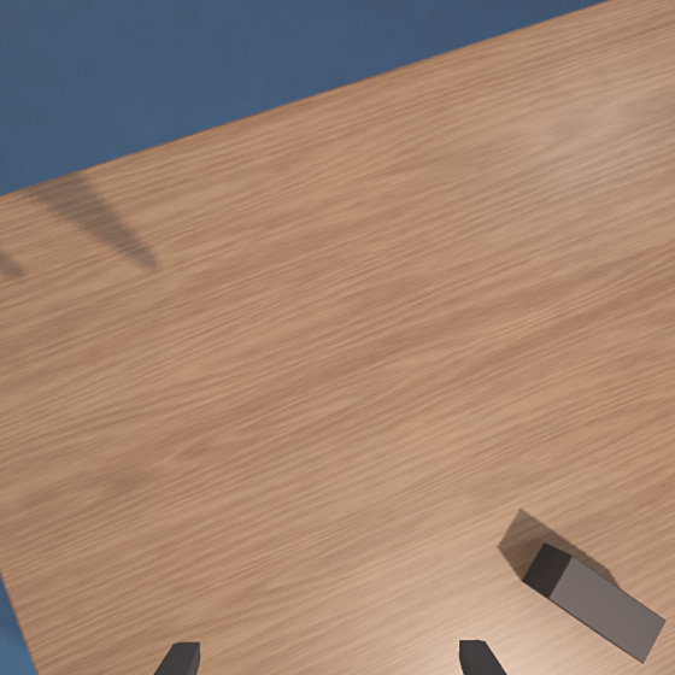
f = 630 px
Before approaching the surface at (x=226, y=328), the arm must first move 6 centimeters left and 6 centimeters up.
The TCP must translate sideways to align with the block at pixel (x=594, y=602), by 14 centimeters right.
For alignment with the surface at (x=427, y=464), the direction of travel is right.
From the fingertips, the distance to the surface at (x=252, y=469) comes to 20 centimeters.
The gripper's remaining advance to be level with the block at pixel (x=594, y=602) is 17 centimeters.
